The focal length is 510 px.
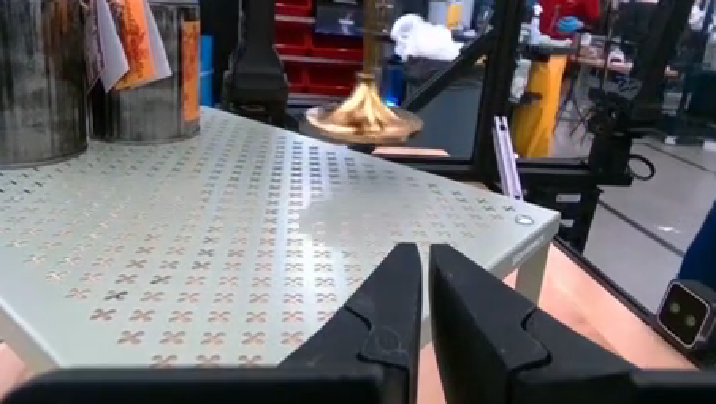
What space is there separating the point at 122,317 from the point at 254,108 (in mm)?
587

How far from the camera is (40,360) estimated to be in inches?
5.68

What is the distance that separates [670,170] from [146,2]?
474.6cm

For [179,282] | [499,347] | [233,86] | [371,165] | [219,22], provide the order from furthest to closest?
[219,22]
[233,86]
[371,165]
[179,282]
[499,347]

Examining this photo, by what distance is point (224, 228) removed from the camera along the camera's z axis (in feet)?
0.74

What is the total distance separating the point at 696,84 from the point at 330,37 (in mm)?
3623

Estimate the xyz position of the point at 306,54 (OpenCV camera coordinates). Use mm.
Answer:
(-510, -1469, 5076)

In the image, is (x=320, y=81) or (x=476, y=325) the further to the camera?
(x=320, y=81)

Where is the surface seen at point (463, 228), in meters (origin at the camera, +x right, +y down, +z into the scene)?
(0.051, 0.013, 0.247)

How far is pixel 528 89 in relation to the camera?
10.724ft

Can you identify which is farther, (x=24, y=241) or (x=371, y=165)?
(x=371, y=165)

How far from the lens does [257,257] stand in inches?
8.05

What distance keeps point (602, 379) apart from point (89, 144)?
0.35 metres

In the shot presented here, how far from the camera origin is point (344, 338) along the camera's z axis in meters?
0.07

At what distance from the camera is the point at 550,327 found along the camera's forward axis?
6.8 cm

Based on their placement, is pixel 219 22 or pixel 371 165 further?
pixel 219 22

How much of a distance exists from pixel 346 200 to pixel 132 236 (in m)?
0.10

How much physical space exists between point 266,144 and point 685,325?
378mm

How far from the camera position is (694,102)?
15.902 feet

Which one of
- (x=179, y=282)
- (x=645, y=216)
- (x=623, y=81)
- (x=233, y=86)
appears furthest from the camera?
(x=645, y=216)

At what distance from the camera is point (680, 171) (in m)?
4.13

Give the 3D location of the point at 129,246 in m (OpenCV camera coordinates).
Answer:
(-0.089, 0.017, 0.204)

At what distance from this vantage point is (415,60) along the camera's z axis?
3.01 meters
